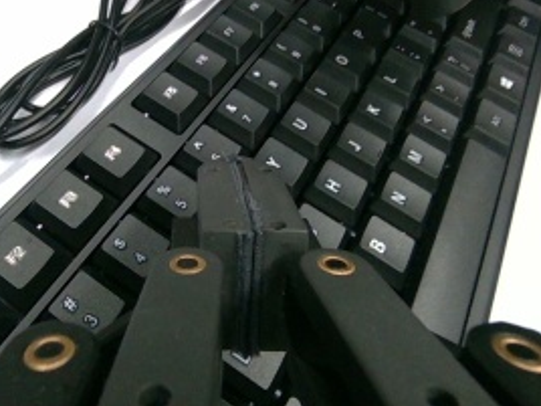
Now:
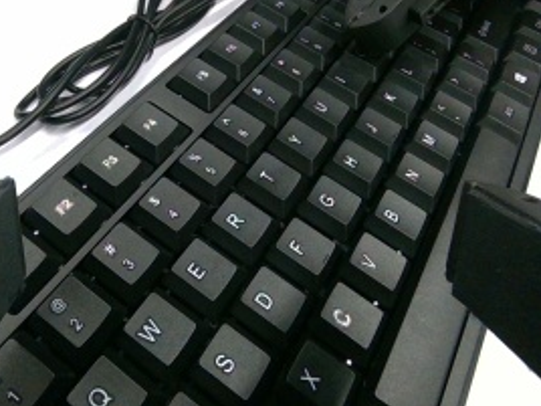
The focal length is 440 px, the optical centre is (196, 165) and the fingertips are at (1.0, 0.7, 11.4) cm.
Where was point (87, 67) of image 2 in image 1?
[46, 81]
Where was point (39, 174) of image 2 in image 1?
out of view
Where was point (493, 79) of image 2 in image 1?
[479, 84]
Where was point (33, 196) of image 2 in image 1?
out of view
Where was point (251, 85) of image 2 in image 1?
[224, 102]
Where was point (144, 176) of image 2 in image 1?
[107, 214]
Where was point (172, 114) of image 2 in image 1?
[139, 138]
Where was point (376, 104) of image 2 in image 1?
[359, 117]
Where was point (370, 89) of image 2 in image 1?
[352, 101]
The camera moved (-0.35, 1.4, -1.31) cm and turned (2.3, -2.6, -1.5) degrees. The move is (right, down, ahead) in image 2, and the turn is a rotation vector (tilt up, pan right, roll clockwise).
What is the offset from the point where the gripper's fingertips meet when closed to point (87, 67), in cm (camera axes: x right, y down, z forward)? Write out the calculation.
In image 1: (46, 81)
Lens distortion: small
With the camera's turn undone = (46, 81) rotated by (-2.3, 2.6, 1.5) degrees = (71, 97)
Shift in y = 97 - 67 = 30 px
Pixels from centre = 97 - 165 = -68 px
Depth = (focal length · move down - pixels from centre · move ahead) / shift = (440 · 1.4 - (-68) · (-1.31)) / 30 = (616 - 89.08) / 30 = 526.92 / 30 = 17.6 cm
Right of the camera = (x - centre x) · depth / focal length = (87 - 196) · 17.6 / 440 = -4.4 cm
Down from the camera = (y - centre y) · depth / focal length = (67 - 165) · 17.6 / 440 = -3.9 cm
From the fingertips = (right, down, depth) - fingertips = (-4.4, -3.9, 17.6) - (1.0, 0.7, 11.4) = (-5.4, -4.6, 6.2) cm
Between the fingers? no
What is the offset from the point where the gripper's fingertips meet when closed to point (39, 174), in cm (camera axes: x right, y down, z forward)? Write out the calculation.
In image 1: out of view, so can't triangulate
Depth by eye ≈ 15.2 cm
Right of the camera = (x - centre x) · depth / focal length = (39 - 196) · 15.2 / 440 = -5.4 cm
Down from the camera = (y - centre y) · depth / focal length = (174 - 165) · 15.2 / 440 = 0.3 cm
From the fingertips = (right, down, depth) - fingertips = (-5.4, 0.3, 15.2) - (1.0, 0.7, 11.4) = (-6.4, -0.4, 3.8) cm
Between the fingers? no
